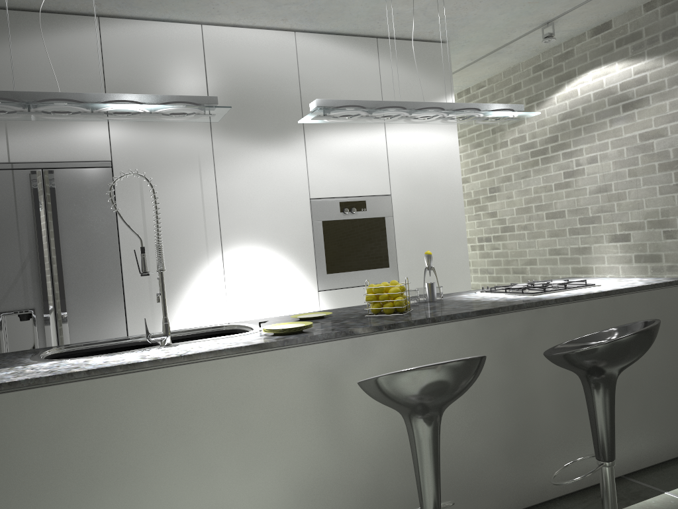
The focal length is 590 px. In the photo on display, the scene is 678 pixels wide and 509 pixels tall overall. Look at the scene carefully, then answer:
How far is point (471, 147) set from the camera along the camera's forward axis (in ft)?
21.6

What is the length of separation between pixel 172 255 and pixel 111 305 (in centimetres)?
51

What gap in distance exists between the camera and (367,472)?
244 centimetres

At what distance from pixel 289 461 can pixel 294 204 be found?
2.38 meters

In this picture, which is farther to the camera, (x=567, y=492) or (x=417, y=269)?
(x=417, y=269)

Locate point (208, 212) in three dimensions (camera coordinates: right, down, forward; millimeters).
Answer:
(-915, -294, 4108)

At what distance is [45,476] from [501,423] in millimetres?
1903

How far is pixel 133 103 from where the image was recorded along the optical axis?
9.01 ft

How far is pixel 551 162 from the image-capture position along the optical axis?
5.53 metres

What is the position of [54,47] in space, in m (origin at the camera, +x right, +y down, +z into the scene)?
(-1.81, -1.32, 3.74)

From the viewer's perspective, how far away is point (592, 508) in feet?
9.03

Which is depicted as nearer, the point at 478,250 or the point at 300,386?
the point at 300,386

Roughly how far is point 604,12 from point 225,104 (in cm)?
308

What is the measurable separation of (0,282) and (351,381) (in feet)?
7.87

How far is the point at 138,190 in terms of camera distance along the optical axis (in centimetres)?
392

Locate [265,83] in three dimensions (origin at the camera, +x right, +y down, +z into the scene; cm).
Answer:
(-54, -126, 431)

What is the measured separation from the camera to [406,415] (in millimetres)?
2021

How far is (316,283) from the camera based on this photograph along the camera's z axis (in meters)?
4.42

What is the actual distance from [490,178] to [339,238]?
2548 mm

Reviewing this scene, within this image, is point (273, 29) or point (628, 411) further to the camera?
point (273, 29)

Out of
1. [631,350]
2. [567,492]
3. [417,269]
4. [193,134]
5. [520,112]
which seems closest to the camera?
[631,350]

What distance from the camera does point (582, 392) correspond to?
2.95 m

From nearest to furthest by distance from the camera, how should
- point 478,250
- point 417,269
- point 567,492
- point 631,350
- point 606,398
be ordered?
point 631,350
point 606,398
point 567,492
point 417,269
point 478,250
